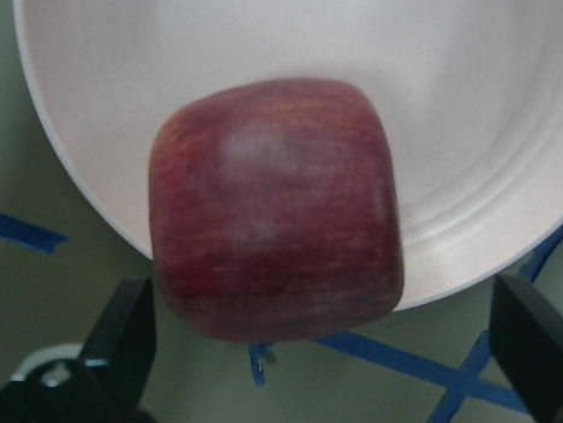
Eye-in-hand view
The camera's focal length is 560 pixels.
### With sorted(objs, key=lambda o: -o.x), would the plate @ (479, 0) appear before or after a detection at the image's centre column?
Before

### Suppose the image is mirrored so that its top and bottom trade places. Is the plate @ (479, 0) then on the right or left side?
Right

